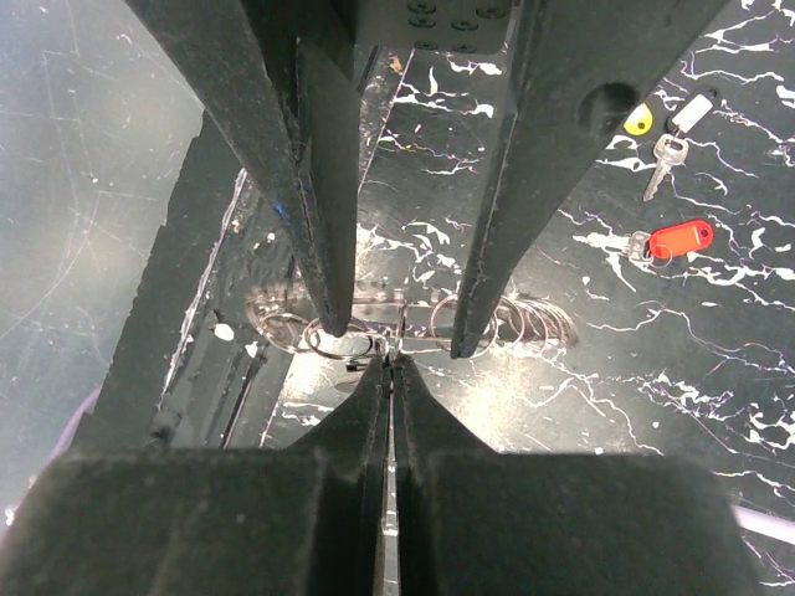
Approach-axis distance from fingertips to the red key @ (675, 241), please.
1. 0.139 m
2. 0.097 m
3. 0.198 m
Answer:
3
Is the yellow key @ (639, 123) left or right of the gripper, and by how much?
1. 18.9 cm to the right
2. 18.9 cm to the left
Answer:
1
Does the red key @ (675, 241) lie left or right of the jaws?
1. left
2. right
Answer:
2
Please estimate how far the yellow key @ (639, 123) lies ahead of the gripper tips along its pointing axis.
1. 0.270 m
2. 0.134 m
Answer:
1
